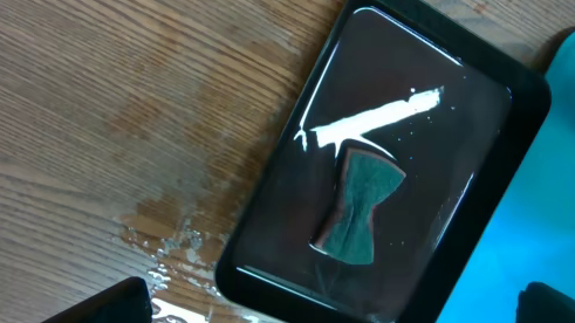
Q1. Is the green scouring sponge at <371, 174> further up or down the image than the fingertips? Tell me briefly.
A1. The green scouring sponge at <371, 174> is further up in the image.

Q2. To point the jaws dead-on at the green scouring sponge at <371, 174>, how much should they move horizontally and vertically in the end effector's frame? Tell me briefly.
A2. Shift 30 millimeters to the right and 71 millimeters down.

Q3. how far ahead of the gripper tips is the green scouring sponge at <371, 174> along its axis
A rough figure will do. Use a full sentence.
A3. In the pointing direction, the distance still to close between the jaws and the green scouring sponge at <371, 174> is 202 millimeters.

